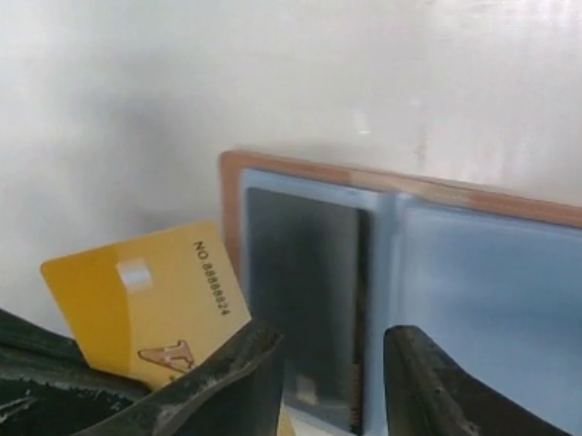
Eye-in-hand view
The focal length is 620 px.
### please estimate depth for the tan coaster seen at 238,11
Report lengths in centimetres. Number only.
not in view

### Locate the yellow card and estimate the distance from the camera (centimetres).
154,300, 18.7 cm

